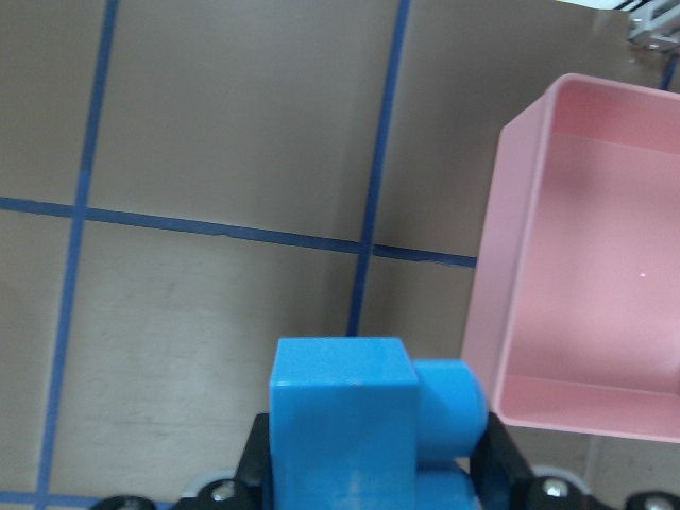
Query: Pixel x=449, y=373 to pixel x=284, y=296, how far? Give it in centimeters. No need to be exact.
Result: 30 centimeters
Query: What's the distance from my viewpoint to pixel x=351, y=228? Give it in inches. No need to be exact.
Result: 17 inches
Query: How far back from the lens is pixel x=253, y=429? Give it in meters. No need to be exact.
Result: 0.14 meters
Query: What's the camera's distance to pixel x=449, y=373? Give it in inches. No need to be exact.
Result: 5 inches
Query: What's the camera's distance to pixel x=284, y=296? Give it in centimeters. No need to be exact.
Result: 43 centimeters
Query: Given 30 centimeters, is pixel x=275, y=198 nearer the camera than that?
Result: no
